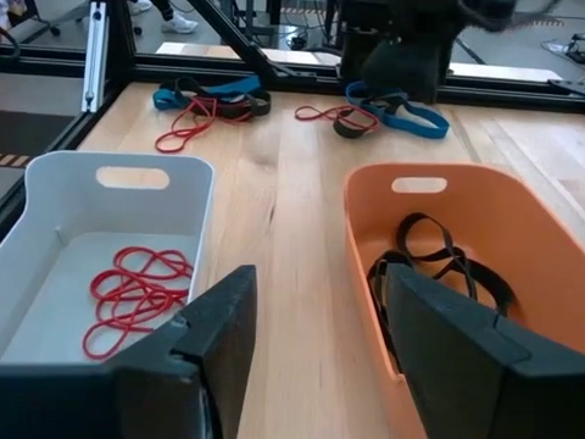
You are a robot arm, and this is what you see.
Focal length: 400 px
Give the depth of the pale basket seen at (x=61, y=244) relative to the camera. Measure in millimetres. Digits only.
326
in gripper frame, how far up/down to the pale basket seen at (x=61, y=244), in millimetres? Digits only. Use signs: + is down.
79
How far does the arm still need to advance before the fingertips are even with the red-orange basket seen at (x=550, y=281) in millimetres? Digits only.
146
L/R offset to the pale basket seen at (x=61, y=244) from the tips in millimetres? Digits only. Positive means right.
-190
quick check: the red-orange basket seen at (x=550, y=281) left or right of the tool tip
right
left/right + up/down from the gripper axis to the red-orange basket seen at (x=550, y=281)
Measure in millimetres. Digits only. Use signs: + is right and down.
179, 82
